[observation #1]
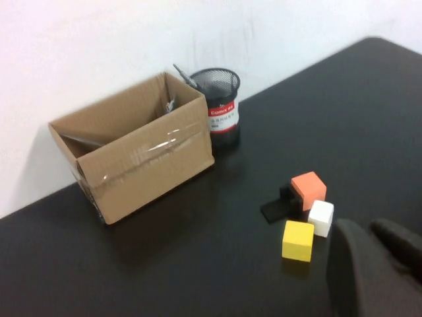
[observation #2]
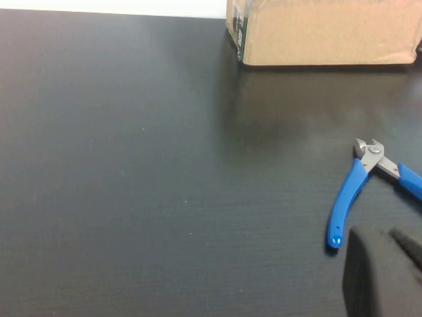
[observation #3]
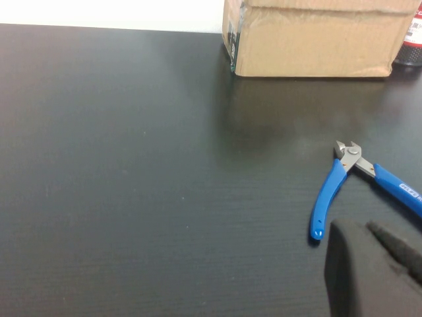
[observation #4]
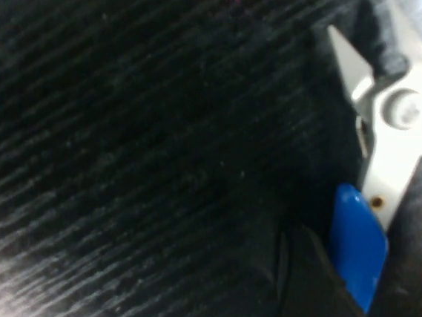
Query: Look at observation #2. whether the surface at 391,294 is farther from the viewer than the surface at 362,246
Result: no
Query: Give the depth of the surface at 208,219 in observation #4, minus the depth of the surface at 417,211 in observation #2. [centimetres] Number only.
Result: -19.3
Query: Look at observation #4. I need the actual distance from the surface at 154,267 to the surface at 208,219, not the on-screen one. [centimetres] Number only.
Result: 2.1
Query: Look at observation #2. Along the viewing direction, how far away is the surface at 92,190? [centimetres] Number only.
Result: 31.6
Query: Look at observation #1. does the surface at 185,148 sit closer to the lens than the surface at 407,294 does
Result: no
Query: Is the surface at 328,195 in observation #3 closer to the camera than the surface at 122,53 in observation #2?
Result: yes
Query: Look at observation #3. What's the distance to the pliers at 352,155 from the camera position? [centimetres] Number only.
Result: 35.5
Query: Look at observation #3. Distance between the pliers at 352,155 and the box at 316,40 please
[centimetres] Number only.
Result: 16.7
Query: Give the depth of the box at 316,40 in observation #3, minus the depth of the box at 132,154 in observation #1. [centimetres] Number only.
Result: -13.0
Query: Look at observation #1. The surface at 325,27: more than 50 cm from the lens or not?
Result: yes
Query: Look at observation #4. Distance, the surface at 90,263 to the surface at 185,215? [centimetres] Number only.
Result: 3.0
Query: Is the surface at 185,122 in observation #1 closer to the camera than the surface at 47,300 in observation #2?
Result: no
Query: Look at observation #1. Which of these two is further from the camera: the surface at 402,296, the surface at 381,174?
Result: surface at 381,174
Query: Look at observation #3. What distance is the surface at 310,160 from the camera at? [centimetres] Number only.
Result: 35.6
